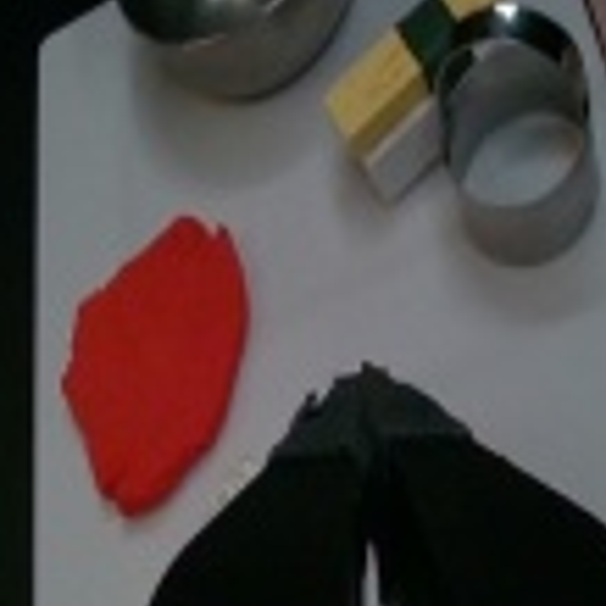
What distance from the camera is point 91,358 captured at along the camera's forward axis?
1.238ft

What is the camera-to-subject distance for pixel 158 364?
36.2 centimetres

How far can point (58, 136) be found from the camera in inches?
18.13

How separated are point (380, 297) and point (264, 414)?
0.058 m

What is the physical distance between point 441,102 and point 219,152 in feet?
0.404

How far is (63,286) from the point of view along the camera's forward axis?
41.7 cm

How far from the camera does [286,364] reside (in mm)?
350

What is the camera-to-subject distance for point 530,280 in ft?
1.063

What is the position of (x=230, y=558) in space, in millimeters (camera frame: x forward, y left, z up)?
(90, 7, -20)

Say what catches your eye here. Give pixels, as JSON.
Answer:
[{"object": "metal ring", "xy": [530, 158]}]

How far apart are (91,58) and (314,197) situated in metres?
0.166

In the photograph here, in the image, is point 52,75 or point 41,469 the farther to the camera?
point 52,75

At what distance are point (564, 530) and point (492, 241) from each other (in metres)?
0.239

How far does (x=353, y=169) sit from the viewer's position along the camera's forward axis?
0.374 meters

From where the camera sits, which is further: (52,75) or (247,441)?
(52,75)

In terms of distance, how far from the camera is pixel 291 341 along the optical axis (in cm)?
35.3

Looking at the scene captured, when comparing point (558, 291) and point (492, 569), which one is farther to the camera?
point (558, 291)

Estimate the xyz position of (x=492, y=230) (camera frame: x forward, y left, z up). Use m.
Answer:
(0.318, -0.069, 0.020)
